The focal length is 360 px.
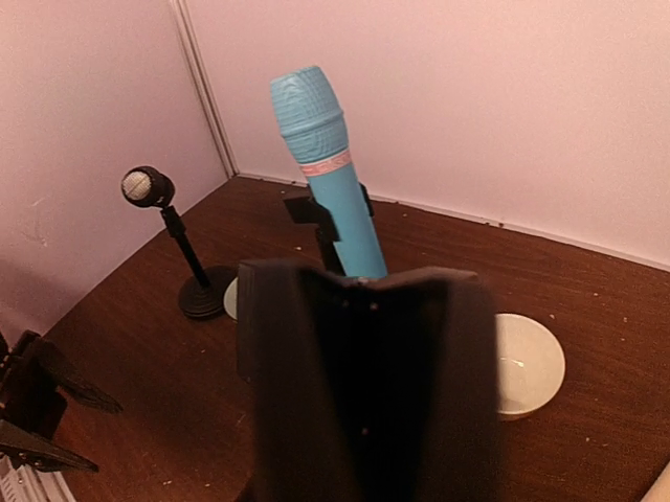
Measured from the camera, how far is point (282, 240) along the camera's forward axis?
0.632 m

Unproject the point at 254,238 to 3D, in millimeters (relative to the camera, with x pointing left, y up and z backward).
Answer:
(159, 18, -651)

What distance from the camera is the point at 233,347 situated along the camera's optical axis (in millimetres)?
459

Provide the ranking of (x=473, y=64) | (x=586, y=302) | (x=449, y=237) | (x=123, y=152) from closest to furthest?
1. (x=586, y=302)
2. (x=473, y=64)
3. (x=449, y=237)
4. (x=123, y=152)

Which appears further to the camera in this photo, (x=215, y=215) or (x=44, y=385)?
(x=215, y=215)

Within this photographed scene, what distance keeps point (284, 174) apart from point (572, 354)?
0.701 metres

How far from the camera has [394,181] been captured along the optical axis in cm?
66.7

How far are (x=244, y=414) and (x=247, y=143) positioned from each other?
66.1 centimetres

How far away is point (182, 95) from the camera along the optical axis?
29.88 inches

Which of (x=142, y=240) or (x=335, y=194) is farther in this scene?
(x=142, y=240)

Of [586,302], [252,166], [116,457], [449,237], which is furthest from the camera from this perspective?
[252,166]

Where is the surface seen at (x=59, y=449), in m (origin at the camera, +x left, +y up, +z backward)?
(0.194, -0.138, -0.163)

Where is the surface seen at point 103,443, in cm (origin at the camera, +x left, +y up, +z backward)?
(31.7, -26.1, -35.1)

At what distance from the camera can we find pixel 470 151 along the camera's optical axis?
54.3 cm

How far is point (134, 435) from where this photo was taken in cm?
36.2

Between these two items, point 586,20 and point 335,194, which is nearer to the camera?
point 335,194

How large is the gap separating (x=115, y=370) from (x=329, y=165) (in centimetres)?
46.9

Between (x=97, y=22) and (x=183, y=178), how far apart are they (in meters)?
0.443

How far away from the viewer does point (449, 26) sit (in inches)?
17.18

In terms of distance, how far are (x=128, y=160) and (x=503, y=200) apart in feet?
2.535

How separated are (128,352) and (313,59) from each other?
602 millimetres

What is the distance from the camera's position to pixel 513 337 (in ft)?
1.139

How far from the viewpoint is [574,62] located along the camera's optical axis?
365 mm
